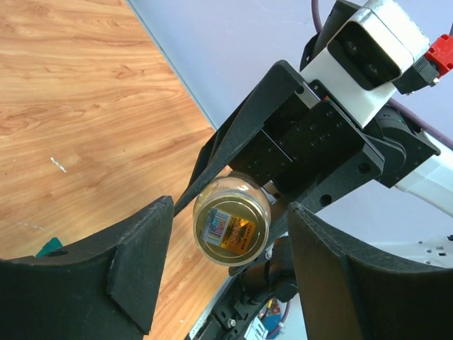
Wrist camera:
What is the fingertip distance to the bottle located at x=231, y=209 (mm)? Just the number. 7
